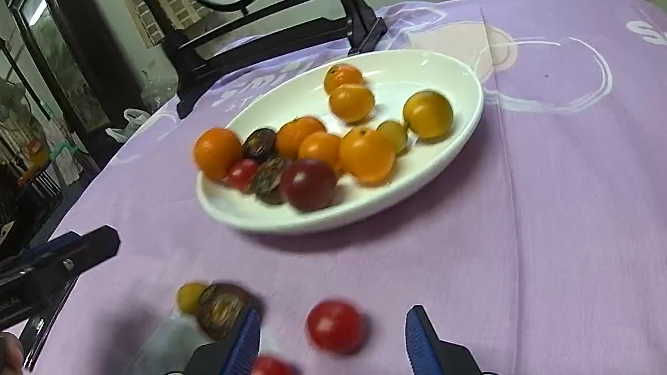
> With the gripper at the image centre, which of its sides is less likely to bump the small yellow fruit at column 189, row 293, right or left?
right
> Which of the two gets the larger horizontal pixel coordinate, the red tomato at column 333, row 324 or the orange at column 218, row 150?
the red tomato
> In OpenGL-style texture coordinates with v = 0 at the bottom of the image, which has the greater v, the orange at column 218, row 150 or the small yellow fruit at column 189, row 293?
the orange
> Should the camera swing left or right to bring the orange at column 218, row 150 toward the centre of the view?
left
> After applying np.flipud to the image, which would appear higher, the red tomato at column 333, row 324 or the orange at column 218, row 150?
the red tomato
